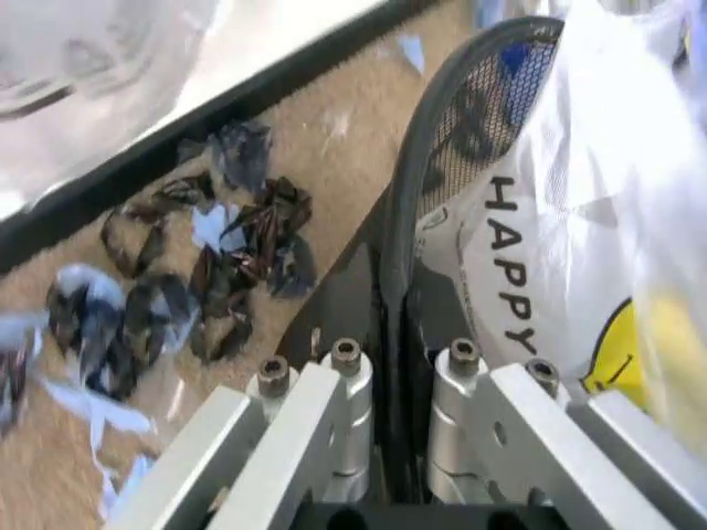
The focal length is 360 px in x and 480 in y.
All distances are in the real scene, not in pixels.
What's the spatial distance between the spot at pixel (468,364) and the spot at pixel (35,359)?
around 15.9 inches

How far away from the viewer does the spot at pixel (336,128) sit?
around 18.2 inches

Farther one, the spot at pixel (35,359) or the spot at pixel (323,117)?
the spot at pixel (323,117)

Is the spot at pixel (468,364) farther from the camera than the spot at pixel (151,219)?
no

What's the distance between the spot at pixel (323,117) and the spot at pixel (310,212)?
around 3.9 inches

28 inches — is the spot at pixel (29,394) closer than that to the camera?
yes

